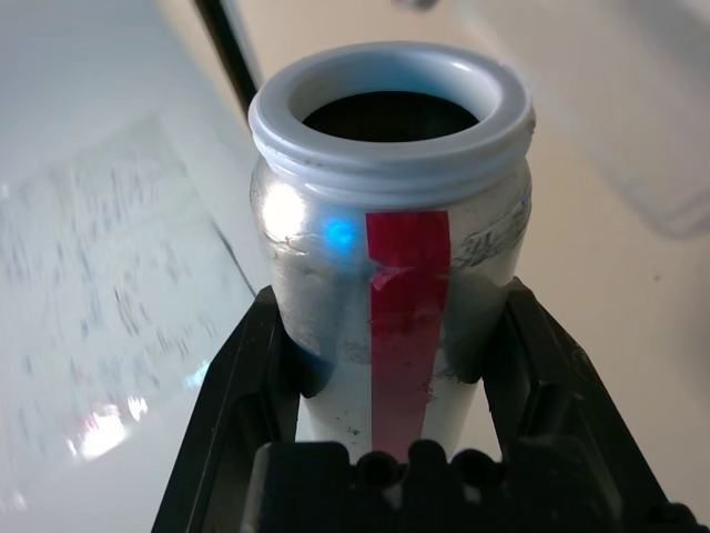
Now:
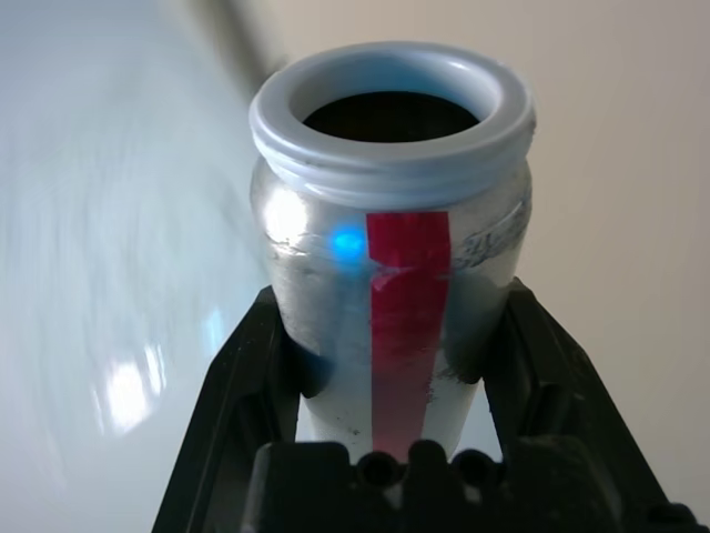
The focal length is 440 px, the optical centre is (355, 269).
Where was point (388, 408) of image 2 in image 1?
on the gripper
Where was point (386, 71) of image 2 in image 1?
moved
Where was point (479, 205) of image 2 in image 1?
on the gripper
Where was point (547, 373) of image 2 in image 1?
on the gripper
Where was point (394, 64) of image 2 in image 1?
moved
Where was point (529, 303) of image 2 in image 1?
on the gripper
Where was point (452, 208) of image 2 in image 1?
on the gripper
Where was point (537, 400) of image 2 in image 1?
on the gripper
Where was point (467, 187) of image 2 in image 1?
on the gripper
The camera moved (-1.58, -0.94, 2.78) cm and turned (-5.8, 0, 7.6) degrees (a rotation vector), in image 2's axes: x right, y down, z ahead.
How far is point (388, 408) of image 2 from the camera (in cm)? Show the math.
Match in image 1: it moves with the camera, so can't triangulate
Depth ≈ 9.2 cm
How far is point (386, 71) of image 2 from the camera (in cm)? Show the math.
Match in image 1: it moved, so can't triangulate
Depth ≈ 8.2 cm
